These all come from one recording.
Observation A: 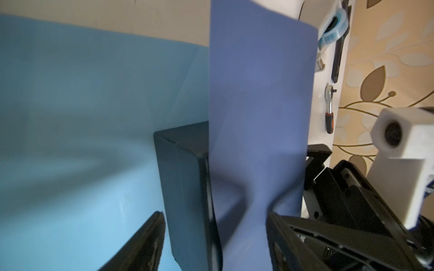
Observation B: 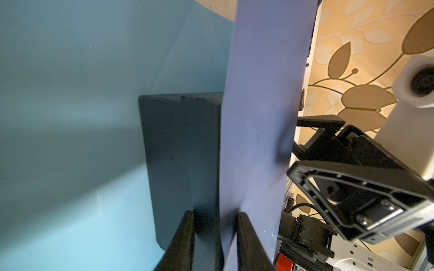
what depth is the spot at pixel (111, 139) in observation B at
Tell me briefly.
3.8 inches, roughly.
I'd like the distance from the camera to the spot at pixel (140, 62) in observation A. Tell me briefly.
Roughly 4.5 inches.
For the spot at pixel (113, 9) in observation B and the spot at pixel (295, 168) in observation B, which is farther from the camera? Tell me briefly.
The farther one is the spot at pixel (295, 168) in observation B.
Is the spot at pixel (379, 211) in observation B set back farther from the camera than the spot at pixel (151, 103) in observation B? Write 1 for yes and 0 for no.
1
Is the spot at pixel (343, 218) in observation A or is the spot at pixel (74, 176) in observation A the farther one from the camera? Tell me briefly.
Farther: the spot at pixel (343, 218) in observation A
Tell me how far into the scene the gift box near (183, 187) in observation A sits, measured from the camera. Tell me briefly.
It's 4.2 inches away.
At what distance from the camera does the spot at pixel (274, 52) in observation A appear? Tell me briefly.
3.4 inches, roughly.
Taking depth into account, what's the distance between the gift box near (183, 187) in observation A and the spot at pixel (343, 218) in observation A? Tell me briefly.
Best guess: 6.4 inches.
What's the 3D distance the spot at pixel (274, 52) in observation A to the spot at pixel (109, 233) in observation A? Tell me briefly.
Approximately 6.6 inches.
